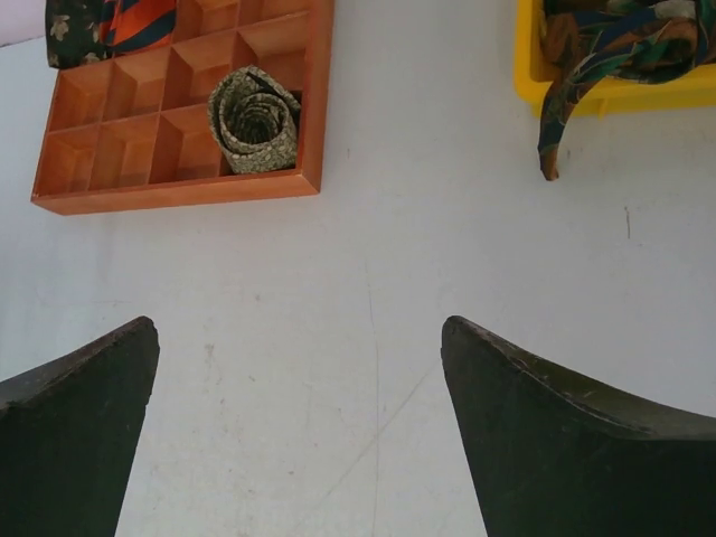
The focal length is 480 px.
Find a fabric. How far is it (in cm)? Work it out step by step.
Position in the image: (254, 111)
Opposite edges: (254, 66), (254, 172)
Span in the image = 172 - 66 = 106 px
Actual span ≈ 9.5 cm
Depth = focal length * actual span / span in the image = 480 * 9.5 / 106 = 43.0 cm
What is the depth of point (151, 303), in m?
0.516
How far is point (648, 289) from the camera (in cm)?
34.7
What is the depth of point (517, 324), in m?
0.375
